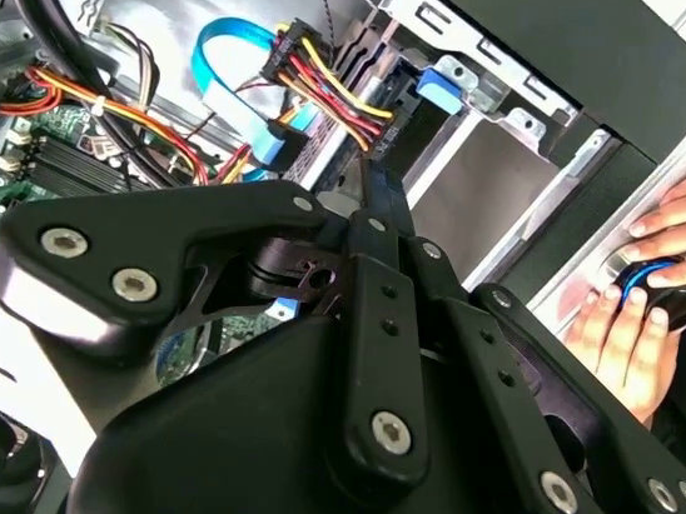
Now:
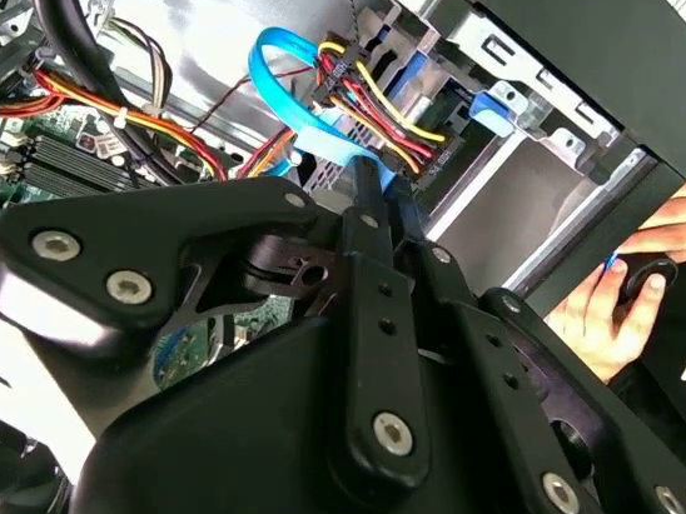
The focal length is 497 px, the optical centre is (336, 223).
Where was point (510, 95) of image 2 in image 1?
[457, 71]
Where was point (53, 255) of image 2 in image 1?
on the gripper
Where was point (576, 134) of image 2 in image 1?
[534, 114]
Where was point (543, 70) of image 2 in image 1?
[484, 40]
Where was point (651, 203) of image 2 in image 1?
[620, 187]
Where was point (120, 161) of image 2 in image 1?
[117, 163]
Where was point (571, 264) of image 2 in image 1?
[538, 255]
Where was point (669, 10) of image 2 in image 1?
out of view
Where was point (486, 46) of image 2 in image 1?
[420, 14]
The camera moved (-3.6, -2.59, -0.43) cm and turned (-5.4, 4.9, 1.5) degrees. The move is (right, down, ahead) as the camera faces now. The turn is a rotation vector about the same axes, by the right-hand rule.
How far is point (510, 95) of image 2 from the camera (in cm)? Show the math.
Match in image 1: (457, 71)
Lens distortion: small
Corrected for the turn = (457, 71) rotated by (5.4, -4.9, -1.5) degrees = (411, 19)
Parallax in x = 411 - 510 = -99 px
Pixels from centre = 411 - 336 = 75 px
Depth = (focal length * move right - pixels from centre * move ahead) / parallax = (497 * (-3.6) - 75 * (-0.43)) / (-99) = (-1789.2 - (-32.25)) / (-99) = -1756.95 / (-99) = 17.7 cm
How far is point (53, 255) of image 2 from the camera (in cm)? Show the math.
Match in image 1: it moves with the camera, so can't triangulate
Depth by eye ≈ 6.8 cm
